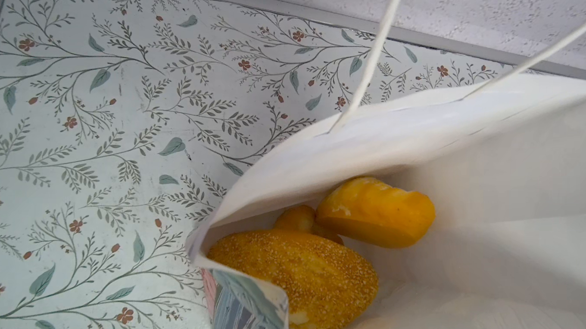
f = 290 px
How long is the pastry located at (383, 215) physically? A rough figure will do. Don't use digits.

eighty-six millimetres

Is the breadth of the pastry located at (383, 215) smaller than 100 millimetres? Return a boolean.

true

Using depth, how far is the round bun located at (328, 281) from the pastry located at (383, 215)? A rough figure will do. Don't use digits.

sixty-five millimetres

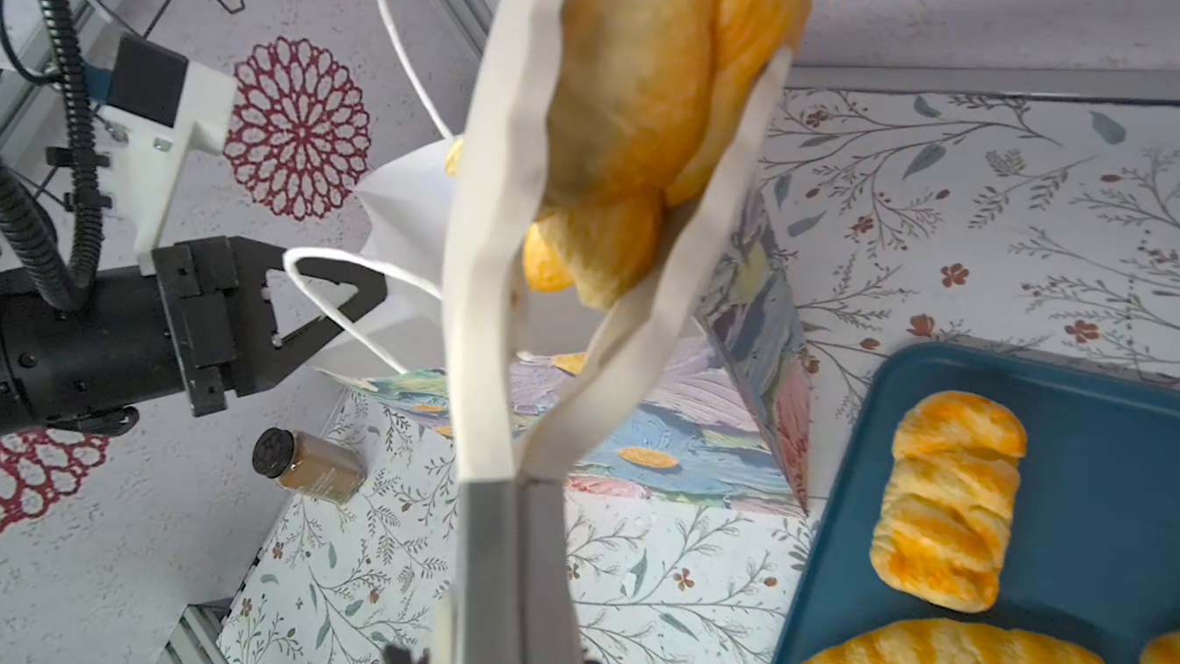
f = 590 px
How long is the croissant located at (961, 442) physically? A rough figure will do. Don't use digits.

one hundred eleven millimetres

Using depth, how far is the croissant located at (961, 442) from the tray located at (1148, 464)? A rough figure will do. Don't use digits.

ninety-four millimetres

